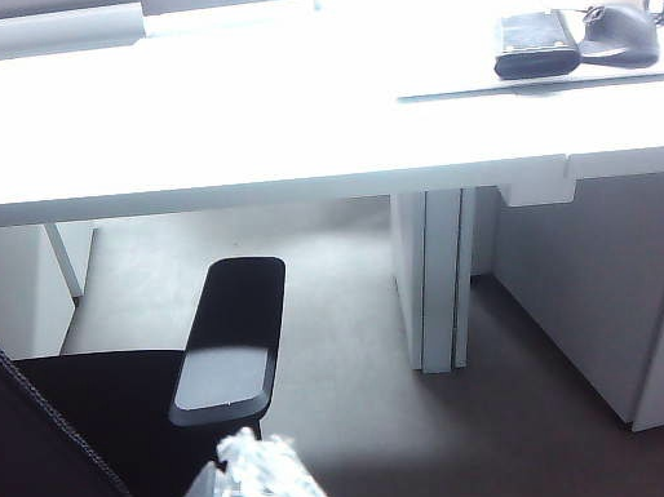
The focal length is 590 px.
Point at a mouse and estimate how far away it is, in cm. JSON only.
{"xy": [619, 31], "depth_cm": 62.1}
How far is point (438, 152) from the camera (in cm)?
51.9
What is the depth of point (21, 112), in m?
0.765
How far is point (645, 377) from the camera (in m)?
1.036
